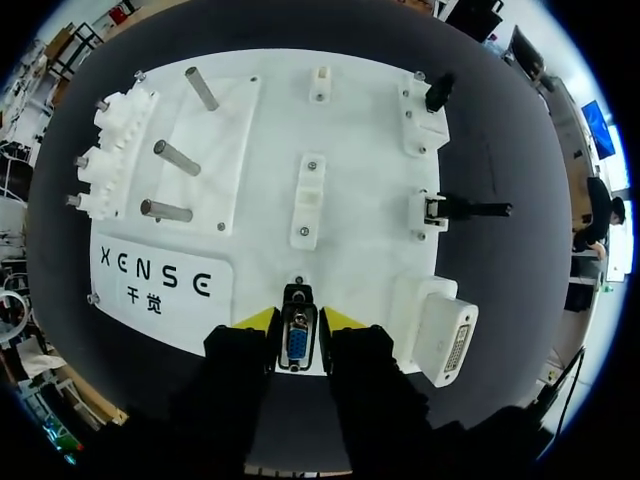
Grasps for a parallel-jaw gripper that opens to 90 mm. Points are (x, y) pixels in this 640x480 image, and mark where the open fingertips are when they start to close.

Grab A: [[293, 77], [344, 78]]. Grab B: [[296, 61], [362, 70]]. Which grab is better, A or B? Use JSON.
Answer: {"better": "A", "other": "misses"}

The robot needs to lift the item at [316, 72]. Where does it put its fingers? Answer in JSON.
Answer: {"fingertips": [[296, 83], [343, 88]]}

